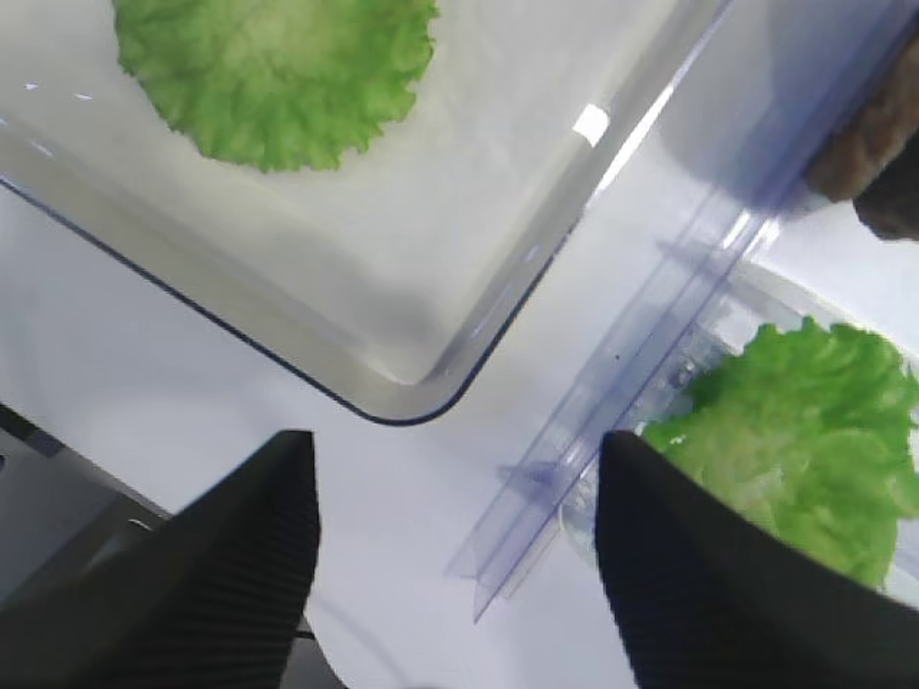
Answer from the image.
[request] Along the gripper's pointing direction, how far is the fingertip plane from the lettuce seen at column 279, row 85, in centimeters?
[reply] 15.8 centimeters
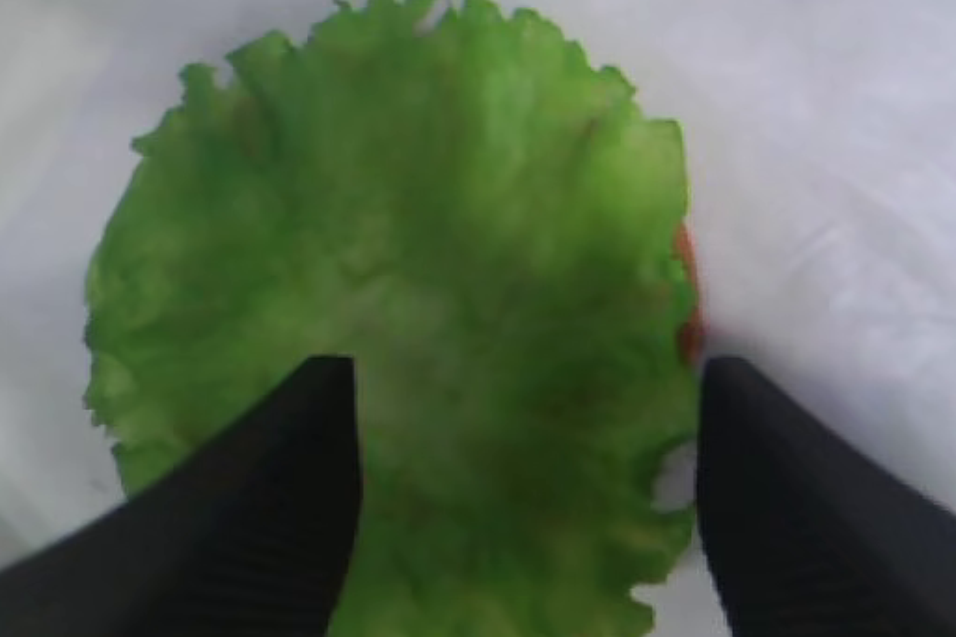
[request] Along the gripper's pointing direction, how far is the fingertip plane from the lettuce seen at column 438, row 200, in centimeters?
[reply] 3.6 centimeters
